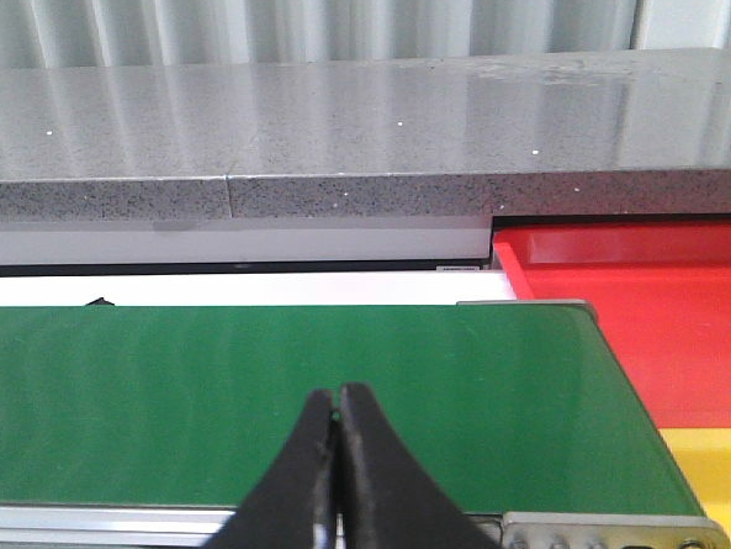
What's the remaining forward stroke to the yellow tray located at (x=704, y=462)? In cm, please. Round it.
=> About 15 cm.
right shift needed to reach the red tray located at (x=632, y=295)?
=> yes
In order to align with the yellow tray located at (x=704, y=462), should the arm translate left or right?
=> The answer is right.
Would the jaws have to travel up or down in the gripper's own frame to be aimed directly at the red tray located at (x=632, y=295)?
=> The gripper should go down.
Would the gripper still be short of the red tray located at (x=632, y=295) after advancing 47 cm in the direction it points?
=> no
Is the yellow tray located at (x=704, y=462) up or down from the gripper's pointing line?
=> It's down.
